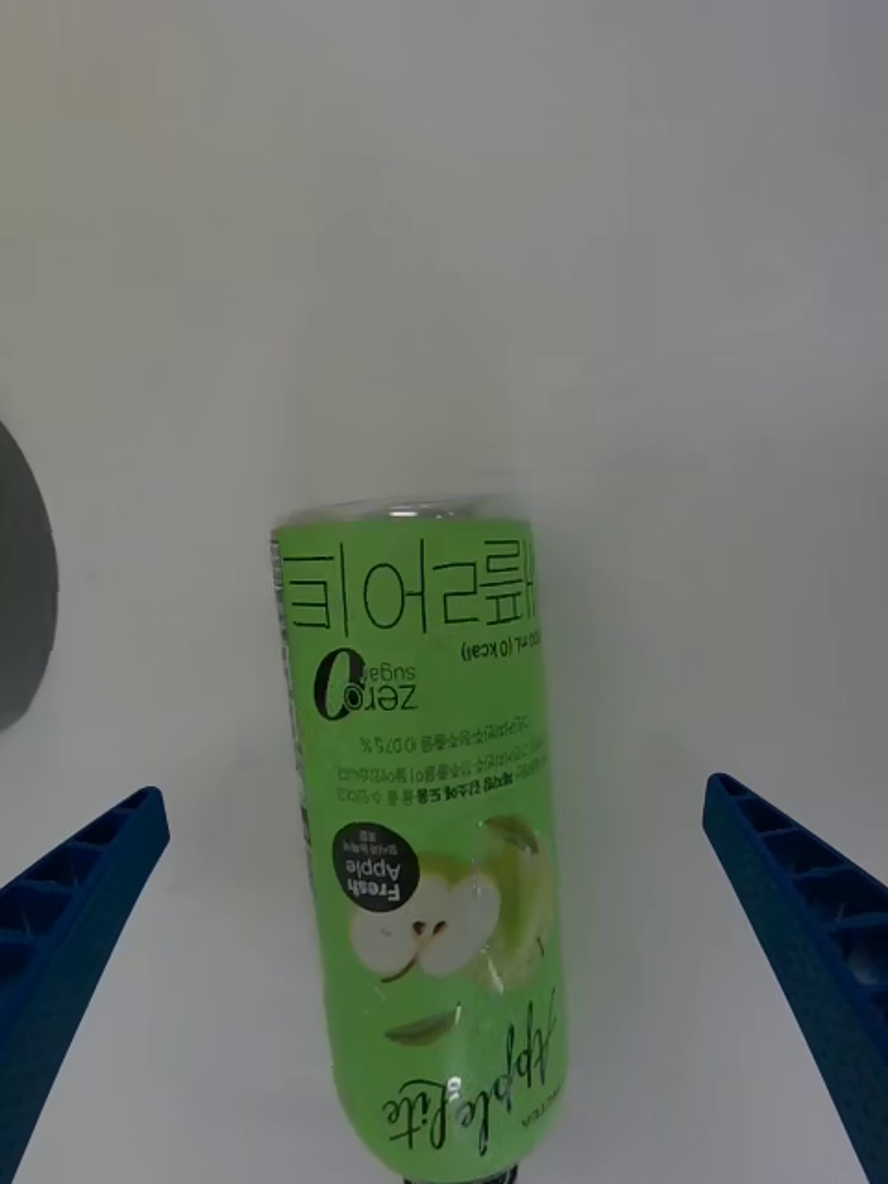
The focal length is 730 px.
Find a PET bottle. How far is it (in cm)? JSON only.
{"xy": [428, 833], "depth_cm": 15.7}
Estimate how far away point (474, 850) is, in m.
0.159
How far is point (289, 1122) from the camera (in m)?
0.262
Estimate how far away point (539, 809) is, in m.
0.171
